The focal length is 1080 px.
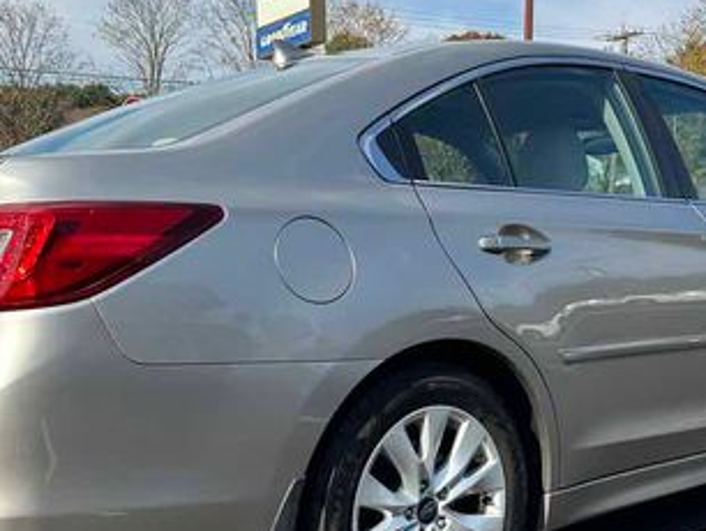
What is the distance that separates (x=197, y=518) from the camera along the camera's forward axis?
8.09 ft

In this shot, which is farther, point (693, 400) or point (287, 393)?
point (693, 400)

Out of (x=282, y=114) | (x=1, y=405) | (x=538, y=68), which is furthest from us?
(x=538, y=68)

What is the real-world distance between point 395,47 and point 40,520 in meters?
1.81

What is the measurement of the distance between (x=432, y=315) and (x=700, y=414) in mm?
1343

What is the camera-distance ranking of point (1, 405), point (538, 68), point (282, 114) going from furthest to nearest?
point (538, 68), point (282, 114), point (1, 405)

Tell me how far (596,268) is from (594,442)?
0.53 m

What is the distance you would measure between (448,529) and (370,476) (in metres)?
0.33

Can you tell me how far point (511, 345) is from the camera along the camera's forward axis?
9.84 ft

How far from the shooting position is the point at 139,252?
241 cm

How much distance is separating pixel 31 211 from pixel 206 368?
507 millimetres

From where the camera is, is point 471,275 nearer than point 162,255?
No

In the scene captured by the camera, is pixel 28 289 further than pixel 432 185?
No

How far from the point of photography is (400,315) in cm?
273

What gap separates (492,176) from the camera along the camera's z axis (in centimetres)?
319

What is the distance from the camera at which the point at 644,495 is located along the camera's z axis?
3514 millimetres

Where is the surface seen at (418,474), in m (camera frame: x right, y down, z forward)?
(0.18, 0.56, 2.86)

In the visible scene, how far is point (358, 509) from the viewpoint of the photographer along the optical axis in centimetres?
274

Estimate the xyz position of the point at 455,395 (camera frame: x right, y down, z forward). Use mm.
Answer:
(280, 355, 2919)

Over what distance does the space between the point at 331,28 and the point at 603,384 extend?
36.9 meters

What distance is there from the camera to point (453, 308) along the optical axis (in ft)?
9.38

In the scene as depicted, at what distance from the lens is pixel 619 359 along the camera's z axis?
10.9 feet

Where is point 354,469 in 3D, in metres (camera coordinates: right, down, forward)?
(0.00, 0.52, 2.70)
